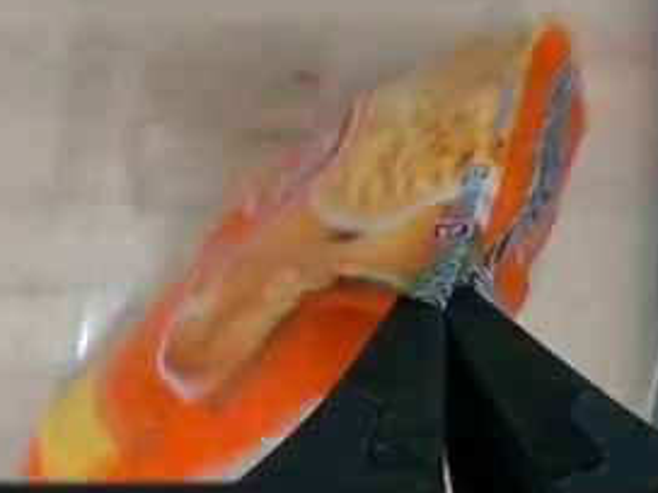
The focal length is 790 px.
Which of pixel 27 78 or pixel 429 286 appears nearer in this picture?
pixel 429 286

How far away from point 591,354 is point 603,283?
0.03 m

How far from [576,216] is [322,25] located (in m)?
0.11

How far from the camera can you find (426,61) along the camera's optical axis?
0.823ft

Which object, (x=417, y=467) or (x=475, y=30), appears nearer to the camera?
(x=417, y=467)

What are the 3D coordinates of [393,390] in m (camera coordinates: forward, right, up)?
(0.074, 0.006, -0.013)

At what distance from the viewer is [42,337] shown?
26.0cm

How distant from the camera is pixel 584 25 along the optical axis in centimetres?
25.2

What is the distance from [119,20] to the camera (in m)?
0.24

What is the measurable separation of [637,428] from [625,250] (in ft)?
0.71

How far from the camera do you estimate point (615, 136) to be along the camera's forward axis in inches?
10.25

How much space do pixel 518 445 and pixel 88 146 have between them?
20.9 centimetres

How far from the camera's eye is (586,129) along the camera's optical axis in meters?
0.26

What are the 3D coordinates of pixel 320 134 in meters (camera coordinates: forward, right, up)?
(0.253, -0.002, 0.037)

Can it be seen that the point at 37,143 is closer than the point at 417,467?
No

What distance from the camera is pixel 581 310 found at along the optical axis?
0.27 m

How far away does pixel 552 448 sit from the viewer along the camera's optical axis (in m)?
0.06

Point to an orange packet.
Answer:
(327, 264)
